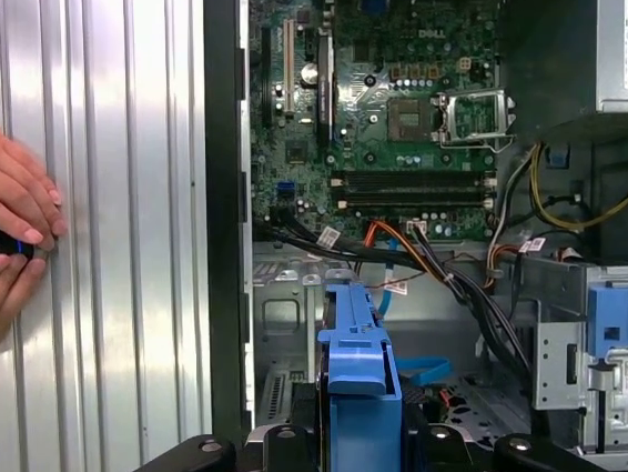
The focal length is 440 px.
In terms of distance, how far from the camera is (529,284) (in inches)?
14.32

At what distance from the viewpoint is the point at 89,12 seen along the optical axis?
0.436 m

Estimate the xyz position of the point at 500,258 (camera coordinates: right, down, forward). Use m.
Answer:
(0.177, 0.021, 0.412)

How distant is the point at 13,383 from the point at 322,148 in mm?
392

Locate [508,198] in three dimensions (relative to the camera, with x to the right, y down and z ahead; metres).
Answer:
(0.194, -0.038, 0.432)

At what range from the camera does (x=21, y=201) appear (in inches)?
15.64

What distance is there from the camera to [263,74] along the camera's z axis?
0.417 meters

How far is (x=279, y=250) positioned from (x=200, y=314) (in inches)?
4.16

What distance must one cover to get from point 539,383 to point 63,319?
0.436 m

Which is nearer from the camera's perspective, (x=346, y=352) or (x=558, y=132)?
(x=346, y=352)

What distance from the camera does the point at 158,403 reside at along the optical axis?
1.491 ft

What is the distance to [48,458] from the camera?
17.94 inches

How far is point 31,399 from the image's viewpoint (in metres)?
0.453

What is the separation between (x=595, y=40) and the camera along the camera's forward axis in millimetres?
292

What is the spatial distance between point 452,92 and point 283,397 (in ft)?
1.059

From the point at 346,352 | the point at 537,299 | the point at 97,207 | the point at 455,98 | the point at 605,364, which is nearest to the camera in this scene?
the point at 346,352

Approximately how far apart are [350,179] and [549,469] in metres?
0.342

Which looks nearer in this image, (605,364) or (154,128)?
(605,364)

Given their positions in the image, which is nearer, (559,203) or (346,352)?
(346,352)

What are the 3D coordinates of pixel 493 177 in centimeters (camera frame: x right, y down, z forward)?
(17.4, -5.7, 42.1)

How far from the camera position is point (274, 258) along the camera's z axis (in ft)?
1.429

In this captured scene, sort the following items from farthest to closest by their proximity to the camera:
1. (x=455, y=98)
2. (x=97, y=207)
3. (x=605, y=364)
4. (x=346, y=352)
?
(x=97, y=207) → (x=455, y=98) → (x=605, y=364) → (x=346, y=352)

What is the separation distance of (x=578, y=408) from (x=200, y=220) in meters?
0.361
